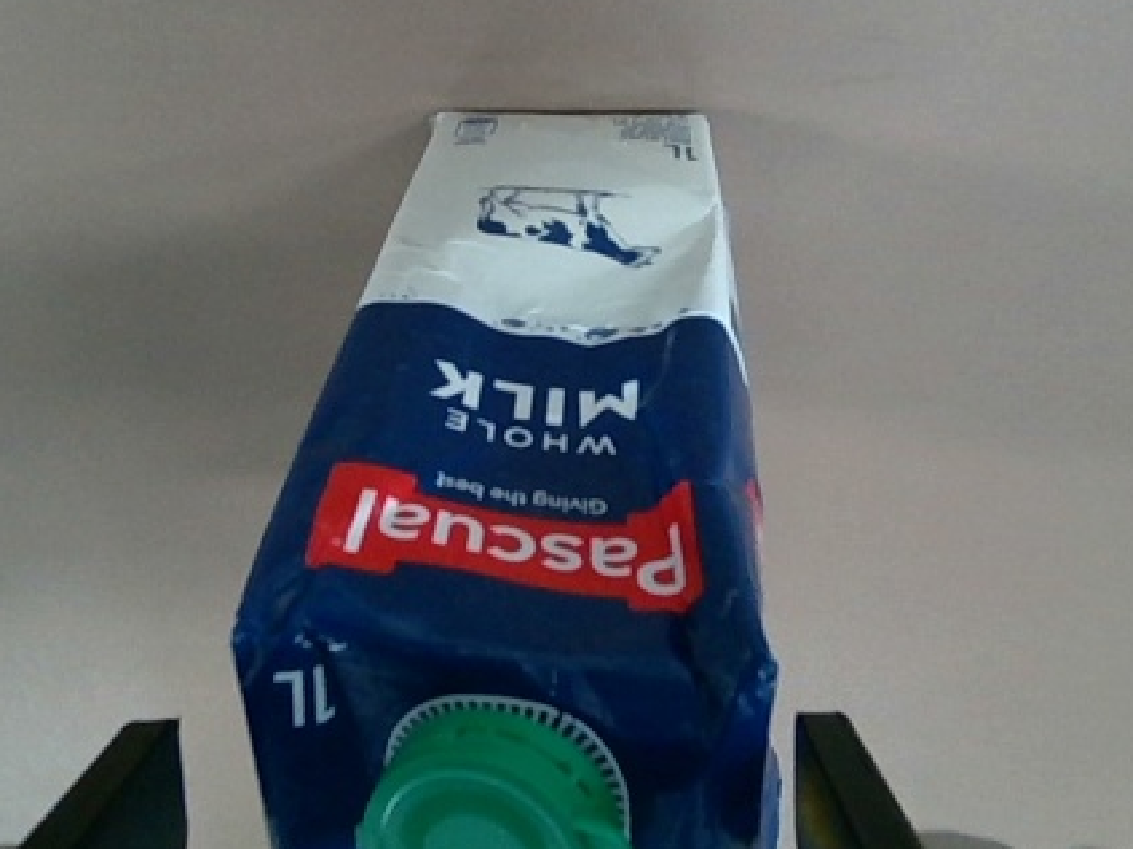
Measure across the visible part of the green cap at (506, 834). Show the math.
True span ≈ 3.2 cm
Opposite edges: (360, 834), (625, 834)
Span in the image = 625 − 360 = 265 px
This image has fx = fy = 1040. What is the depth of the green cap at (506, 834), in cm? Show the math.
Distance from the camera = focal length × true span ÷ span in the image = 1040 × 3.2 ÷ 265 = 12.6 cm
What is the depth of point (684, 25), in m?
0.272
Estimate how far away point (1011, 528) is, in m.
0.349
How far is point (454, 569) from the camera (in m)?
0.137
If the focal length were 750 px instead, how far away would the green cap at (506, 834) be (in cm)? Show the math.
Distance from the camera = focal length × true span ÷ span in the image = 750 × 3.2 ÷ 265 = 9.1 cm
